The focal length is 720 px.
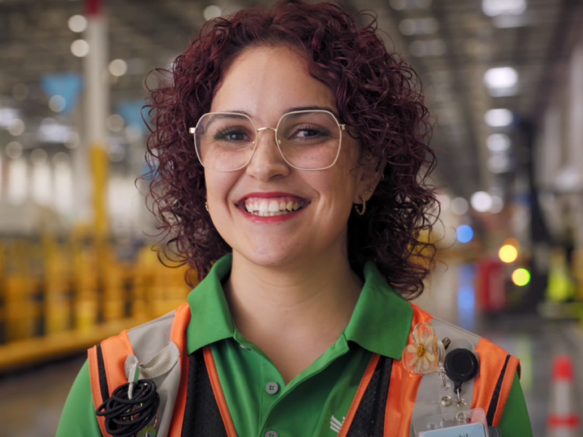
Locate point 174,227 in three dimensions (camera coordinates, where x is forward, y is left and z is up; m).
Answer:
(1.90, 0.31, -0.02)

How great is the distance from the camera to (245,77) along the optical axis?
58.6 inches

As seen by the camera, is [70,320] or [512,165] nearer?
[70,320]

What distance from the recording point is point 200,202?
1.80 metres

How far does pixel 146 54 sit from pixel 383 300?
79.9 feet

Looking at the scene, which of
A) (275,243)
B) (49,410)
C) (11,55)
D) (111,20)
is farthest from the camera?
(11,55)

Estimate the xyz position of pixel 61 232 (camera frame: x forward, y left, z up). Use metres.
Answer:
(15.62, 4.97, -0.31)

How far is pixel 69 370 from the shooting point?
847 centimetres

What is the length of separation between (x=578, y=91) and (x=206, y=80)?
23600mm

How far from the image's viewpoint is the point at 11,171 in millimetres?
36969

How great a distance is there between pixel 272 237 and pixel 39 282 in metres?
8.21

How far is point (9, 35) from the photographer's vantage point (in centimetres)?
2030

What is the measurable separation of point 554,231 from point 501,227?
2647mm

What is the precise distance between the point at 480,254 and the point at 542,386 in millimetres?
17025

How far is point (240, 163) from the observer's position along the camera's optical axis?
1.47 m

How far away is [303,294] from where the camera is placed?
1.58 metres

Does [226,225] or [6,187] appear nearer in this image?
[226,225]

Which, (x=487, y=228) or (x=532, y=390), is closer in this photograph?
(x=532, y=390)

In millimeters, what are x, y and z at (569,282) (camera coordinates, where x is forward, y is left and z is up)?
(13645, -5261, -1208)

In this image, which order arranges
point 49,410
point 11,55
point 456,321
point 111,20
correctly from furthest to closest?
point 11,55
point 111,20
point 456,321
point 49,410

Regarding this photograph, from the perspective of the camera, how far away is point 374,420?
56.2 inches

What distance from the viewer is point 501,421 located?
148 centimetres

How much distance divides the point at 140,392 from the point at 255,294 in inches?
13.7
